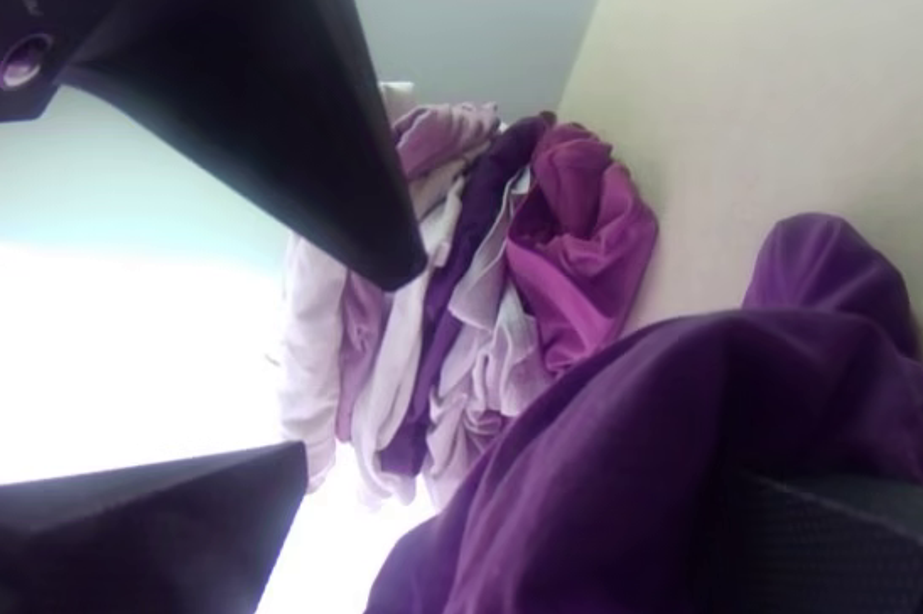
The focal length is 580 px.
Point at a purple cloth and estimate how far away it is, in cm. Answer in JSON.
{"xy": [581, 242], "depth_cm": 29.5}
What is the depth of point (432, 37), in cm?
118.1
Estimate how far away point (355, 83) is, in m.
0.10
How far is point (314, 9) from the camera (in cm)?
8.8
